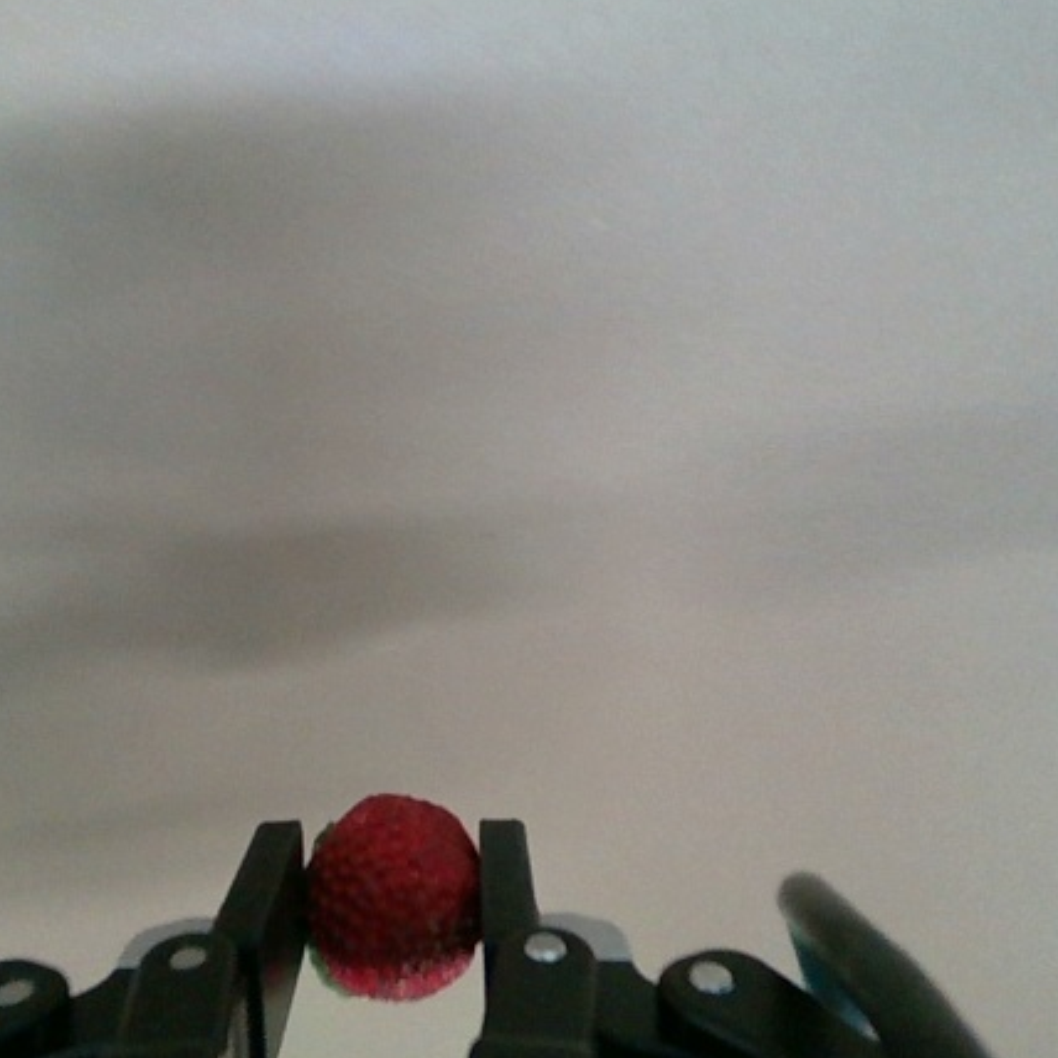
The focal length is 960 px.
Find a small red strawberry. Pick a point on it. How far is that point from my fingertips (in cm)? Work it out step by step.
Where the fingertips would meet: at (388, 866), depth ≈ 16.4 cm
Small red strawberry: at (391, 871), depth ≈ 13.7 cm
Ahead = object depth - fingertip depth = 13.7 - 16.4 = -2.7 cm
Right of the fingertips ≈ 0.2 cm
Down from the fingertips ≈ -0.9 cm
Distance = √(ahead² + right² + down²) = √((-2.7)² + 0.2² + (-0.9)²) = 2.9 cm
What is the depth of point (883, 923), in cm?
35.3
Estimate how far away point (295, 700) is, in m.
0.292
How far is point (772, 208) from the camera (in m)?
0.226
